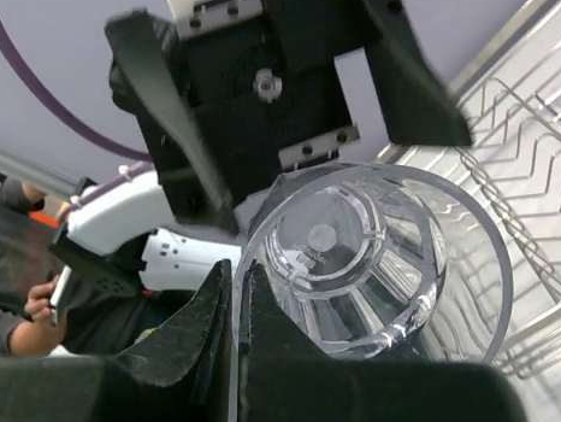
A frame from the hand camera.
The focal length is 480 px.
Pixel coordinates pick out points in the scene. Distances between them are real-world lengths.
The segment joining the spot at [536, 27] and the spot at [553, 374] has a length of 18.0 in.
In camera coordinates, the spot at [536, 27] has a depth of 25.4 in.
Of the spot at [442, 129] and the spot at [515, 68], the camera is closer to the spot at [442, 129].
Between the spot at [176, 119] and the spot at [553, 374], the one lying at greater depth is the spot at [553, 374].
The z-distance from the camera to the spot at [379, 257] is 7.3 in.
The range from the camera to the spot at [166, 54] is 8.4 in.
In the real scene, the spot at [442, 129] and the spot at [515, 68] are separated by 21.1 in, point to point.
